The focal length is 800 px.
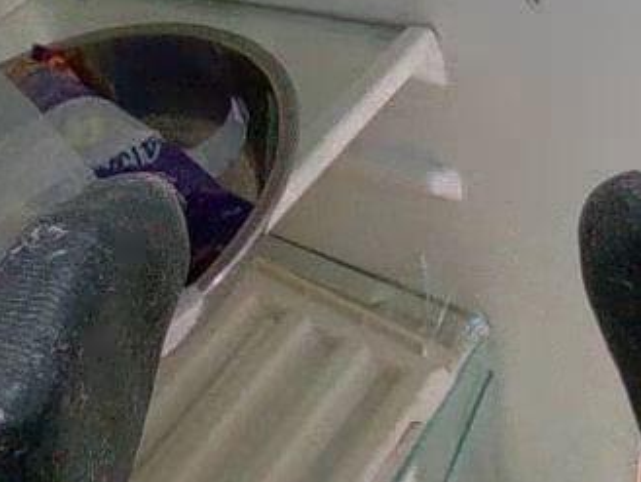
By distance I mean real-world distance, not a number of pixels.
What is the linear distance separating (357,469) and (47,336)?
309 millimetres

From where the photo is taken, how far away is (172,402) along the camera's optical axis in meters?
0.399

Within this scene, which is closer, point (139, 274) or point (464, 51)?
point (139, 274)

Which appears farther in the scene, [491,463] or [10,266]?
[491,463]

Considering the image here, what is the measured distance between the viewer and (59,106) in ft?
0.786

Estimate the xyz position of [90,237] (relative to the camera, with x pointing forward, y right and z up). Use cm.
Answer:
(7.8, -2.3, 0.0)

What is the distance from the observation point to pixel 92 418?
7.1 centimetres

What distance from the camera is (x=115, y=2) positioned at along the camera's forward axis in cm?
37.2

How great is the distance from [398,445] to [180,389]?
11.3 centimetres

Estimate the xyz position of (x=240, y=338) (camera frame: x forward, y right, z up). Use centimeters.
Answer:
(41.7, -4.1, -5.0)

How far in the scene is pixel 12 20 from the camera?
42.2cm

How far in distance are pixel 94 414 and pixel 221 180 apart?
0.152 m

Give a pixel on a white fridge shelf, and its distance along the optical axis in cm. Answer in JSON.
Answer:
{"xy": [353, 73], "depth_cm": 28.1}

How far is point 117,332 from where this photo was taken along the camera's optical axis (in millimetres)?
77

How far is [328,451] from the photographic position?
0.365 meters

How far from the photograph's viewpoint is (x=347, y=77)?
0.921 ft

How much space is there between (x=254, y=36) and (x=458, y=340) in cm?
18.9

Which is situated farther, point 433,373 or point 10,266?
point 433,373
